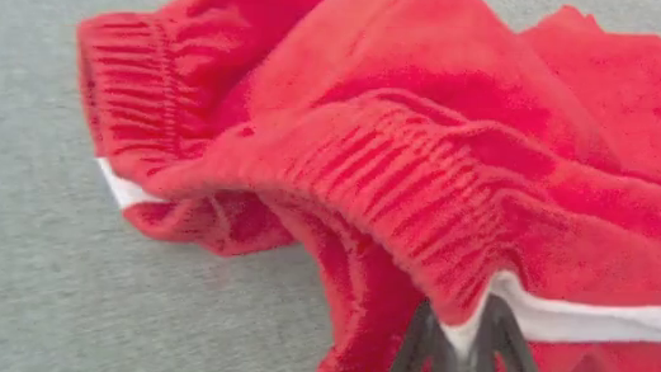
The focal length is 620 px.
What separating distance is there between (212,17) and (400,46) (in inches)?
2.34

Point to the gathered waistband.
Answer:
(425,191)

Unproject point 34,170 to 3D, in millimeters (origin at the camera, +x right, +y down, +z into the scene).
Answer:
(-85, -3, 208)

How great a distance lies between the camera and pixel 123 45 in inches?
7.01

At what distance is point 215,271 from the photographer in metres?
0.19

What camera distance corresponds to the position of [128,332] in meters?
0.17

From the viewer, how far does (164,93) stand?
0.582 ft

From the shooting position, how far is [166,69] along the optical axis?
0.18 m

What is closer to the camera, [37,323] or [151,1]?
[37,323]

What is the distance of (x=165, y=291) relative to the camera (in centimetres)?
18.3

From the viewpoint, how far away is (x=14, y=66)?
0.24 meters

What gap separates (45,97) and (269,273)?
0.326 feet

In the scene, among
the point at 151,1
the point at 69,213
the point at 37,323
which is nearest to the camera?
the point at 37,323

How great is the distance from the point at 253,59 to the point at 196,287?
0.218 ft

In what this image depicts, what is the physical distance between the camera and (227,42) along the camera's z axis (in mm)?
189

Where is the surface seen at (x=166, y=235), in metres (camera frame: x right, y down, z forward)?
(-0.044, 0.015, 0.188)

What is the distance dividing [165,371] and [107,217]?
5.3 cm
